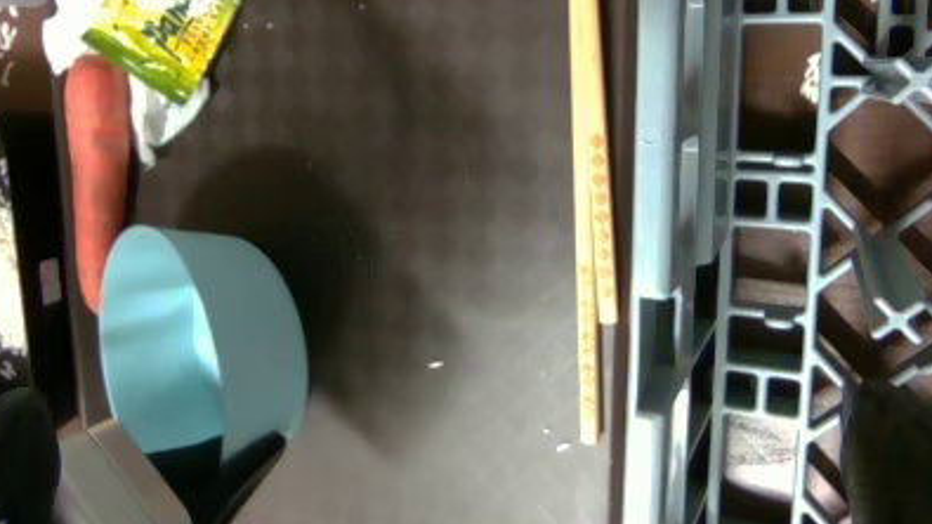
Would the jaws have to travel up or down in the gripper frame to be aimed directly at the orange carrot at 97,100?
It's down in the gripper's frame.
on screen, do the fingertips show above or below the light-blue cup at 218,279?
In the 2D image, the fingertips are below the light-blue cup at 218,279.
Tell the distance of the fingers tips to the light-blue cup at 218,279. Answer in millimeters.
230 millimeters.
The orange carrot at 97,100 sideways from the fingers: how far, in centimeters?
Estimate: 16.9 centimeters to the left.
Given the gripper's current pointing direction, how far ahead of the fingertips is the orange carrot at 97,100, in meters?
0.266 meters more.
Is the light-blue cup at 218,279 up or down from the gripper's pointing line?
It's down.
